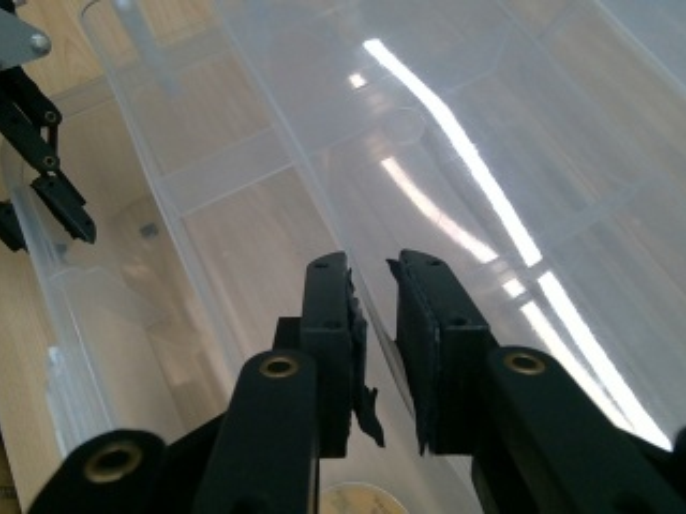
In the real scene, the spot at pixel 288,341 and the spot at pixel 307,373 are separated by 1.7 cm, point to point.
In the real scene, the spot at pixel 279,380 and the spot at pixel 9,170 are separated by 23.8 cm, point to point.
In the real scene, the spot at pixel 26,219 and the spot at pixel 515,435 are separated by 24.3 cm, point to point.
